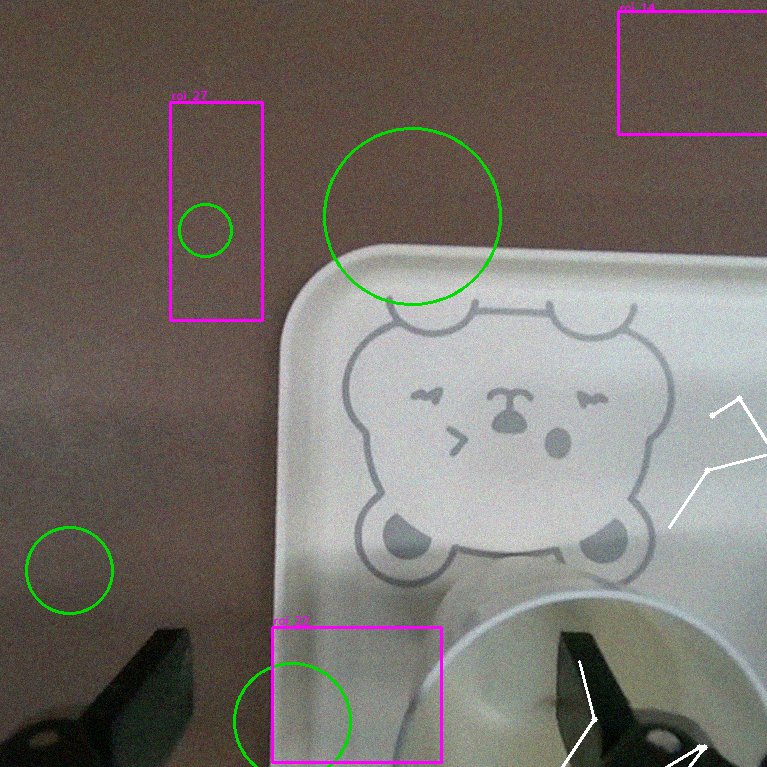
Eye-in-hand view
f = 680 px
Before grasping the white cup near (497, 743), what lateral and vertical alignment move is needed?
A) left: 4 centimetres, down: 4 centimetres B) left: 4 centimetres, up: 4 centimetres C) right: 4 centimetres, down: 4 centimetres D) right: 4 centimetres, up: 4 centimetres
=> C) right: 4 centimetres, down: 4 centimetres
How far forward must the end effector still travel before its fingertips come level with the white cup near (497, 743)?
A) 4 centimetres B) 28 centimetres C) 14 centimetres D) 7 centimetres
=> A) 4 centimetres
